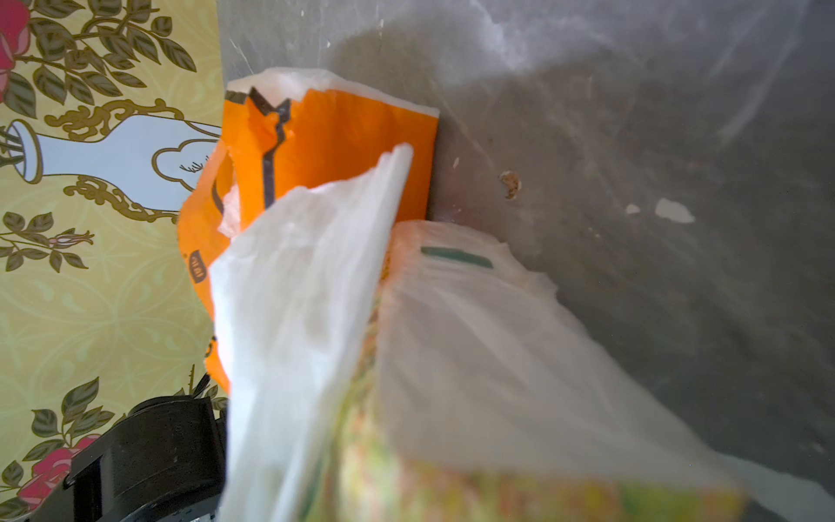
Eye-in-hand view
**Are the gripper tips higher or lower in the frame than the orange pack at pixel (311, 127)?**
Lower

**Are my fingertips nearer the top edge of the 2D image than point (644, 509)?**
Yes

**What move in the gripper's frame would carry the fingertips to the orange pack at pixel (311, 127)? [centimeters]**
Left by 4.0 centimetres; up by 8.2 centimetres; forward by 4.4 centimetres

